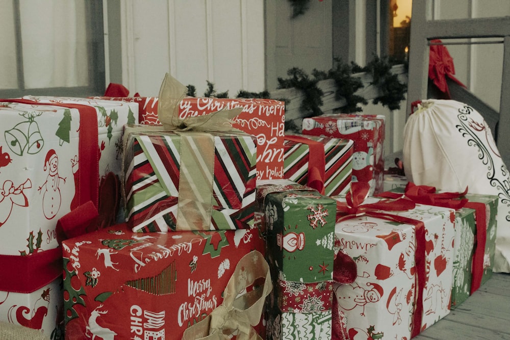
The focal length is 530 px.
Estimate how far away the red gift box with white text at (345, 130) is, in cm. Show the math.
Edge pixels: (302, 132), (385, 132)
True size ≈ 23.4 cm
Size in pixels = 385 − 302 = 83 px
Distance = focal length × true size ÷ size in pixels = 530 × 23.4 ÷ 83 = 149.4 cm
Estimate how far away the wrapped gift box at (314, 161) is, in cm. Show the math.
Edge pixels: (283, 164), (352, 164)
True size ≈ 17.8 cm
Size in pixels = 352 − 283 = 69 px
Distance = focal length × true size ÷ size in pixels = 530 × 17.8 ÷ 69 = 136.7 cm
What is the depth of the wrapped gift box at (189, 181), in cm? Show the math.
Edge pixels: (122, 181), (255, 181)
True size ≈ 22.9 cm
Size in pixels = 255 − 122 = 133 px
Distance = focal length × true size ÷ size in pixels = 530 × 22.9 ÷ 133 = 91.3 cm
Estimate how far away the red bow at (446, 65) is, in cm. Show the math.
Edge pixels: (431, 40), (449, 98)
True size ≈ 27.4 cm
Size in pixels = √((449 − 431)² + (98 − 40)²) = 61 px
Distance = focal length × true size ÷ size in pixels = 530 × 27.4 ÷ 61 = 238.1 cm
